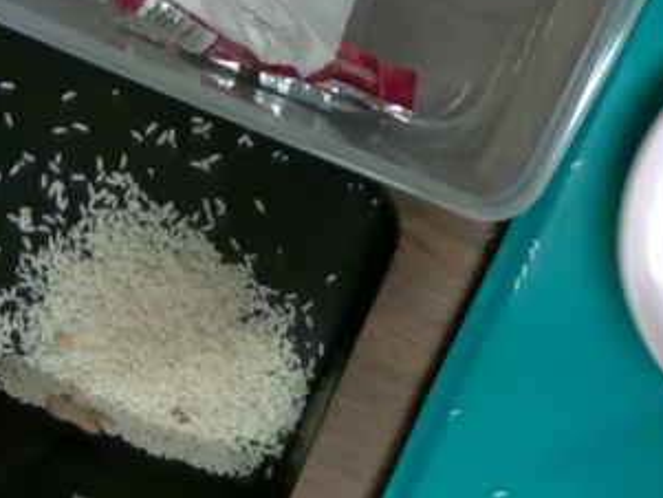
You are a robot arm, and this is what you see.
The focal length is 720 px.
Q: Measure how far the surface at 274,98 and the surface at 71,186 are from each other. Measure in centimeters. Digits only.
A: 12.0
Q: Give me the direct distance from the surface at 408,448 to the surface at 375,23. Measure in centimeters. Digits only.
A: 20.3
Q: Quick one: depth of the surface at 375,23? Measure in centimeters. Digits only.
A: 32.2
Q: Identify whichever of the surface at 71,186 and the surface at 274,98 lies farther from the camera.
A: surface at 71,186
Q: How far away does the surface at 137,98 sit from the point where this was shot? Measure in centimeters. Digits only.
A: 34.1
